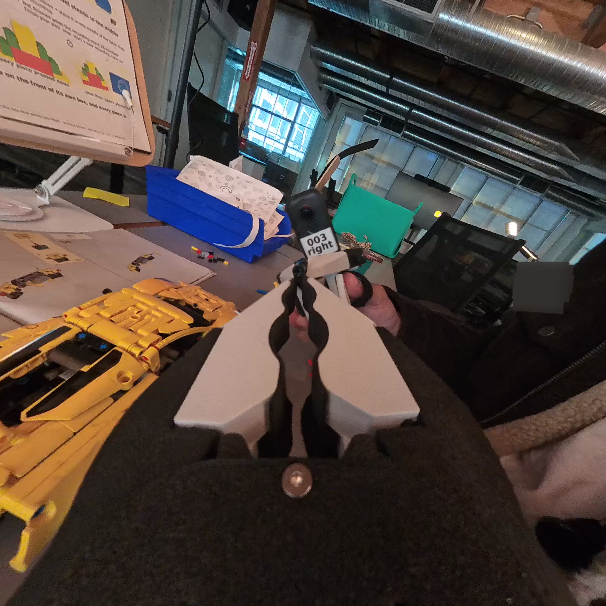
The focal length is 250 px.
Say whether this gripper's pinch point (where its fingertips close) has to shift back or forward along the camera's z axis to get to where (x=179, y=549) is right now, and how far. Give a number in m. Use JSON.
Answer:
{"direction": "back", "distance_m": 0.112}

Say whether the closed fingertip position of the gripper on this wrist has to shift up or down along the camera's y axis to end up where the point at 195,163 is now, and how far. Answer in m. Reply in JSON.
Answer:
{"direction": "up", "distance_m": 0.323}

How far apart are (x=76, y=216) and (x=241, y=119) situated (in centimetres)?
437.7

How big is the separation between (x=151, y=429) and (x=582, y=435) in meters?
0.32

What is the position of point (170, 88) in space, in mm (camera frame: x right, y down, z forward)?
(-2066, -3334, 3958)

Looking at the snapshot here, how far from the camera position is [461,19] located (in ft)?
8.07

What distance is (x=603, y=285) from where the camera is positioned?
0.24 meters

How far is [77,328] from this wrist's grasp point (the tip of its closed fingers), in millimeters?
156

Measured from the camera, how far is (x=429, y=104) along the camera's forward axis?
4457mm

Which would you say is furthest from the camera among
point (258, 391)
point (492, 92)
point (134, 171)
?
point (492, 92)

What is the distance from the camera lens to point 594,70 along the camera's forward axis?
2.36m

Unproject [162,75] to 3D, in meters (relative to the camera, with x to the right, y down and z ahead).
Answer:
(-2.121, -3.418, 3.827)

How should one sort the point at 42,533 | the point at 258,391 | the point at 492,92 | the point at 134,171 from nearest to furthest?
the point at 258,391 → the point at 42,533 → the point at 134,171 → the point at 492,92

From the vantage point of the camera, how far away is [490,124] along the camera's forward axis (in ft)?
13.74

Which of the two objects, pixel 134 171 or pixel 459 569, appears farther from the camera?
pixel 134 171

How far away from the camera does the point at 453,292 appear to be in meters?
1.12

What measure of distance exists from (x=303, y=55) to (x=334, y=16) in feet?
2.26

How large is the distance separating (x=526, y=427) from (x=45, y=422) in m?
0.38

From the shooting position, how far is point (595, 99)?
251.3cm

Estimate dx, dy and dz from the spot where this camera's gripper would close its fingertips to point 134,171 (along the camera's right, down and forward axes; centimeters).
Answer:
(-219.6, -170.3, 316.9)

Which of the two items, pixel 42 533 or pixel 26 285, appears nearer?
pixel 42 533

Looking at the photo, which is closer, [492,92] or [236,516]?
[236,516]

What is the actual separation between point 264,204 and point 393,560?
668 millimetres

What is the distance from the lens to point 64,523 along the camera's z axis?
49 mm

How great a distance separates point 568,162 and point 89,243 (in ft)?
20.51

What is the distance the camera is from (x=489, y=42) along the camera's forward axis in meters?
2.50

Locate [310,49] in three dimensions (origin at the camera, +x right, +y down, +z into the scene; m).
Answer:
(0.130, -4.634, 4.640)
